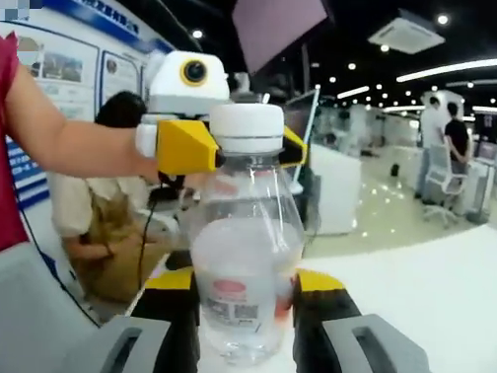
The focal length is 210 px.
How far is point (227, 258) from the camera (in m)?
0.079
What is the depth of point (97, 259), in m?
0.553
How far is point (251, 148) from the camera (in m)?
0.079
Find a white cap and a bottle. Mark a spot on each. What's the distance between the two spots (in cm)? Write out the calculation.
White cap: at (247, 128), depth ≈ 7.7 cm
Bottle: at (245, 230), depth ≈ 8.0 cm
Difference in the image plane ≈ 3.9 cm
Depth difference = 8.0 − 7.7 = 0.3 cm
Distance = √(difference in the image plane² + depth difference²) = √(3.9² + 0.3²) = 3.9 cm
